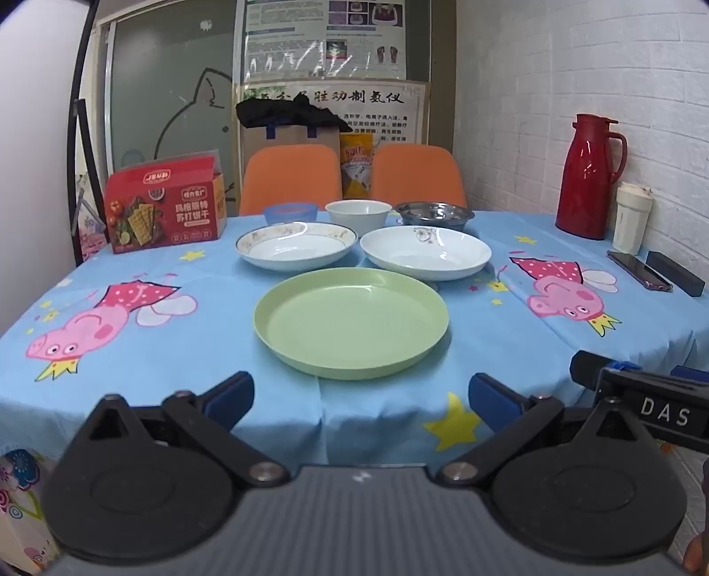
Q1. Please identify which of the point at (492, 352) and the point at (253, 231) is nearest the camera. Format: JSON
A1. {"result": "point at (492, 352)"}

Q2. closer one? the point at (375, 362) / the point at (258, 119)
Format: JSON
A2. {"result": "point at (375, 362)"}

Q3. Give me the range from the camera to the point at (329, 289). Report lengths in m. Format: JSON
A3. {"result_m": 0.376}

Q4. Depth to the point at (497, 80), please. Report lengths in m. Format: JSON
A4. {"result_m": 1.035}

Q5. Where along the depth axis is the point at (124, 421), counting from the camera, in m? Format: JSON
A5. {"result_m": 0.065}

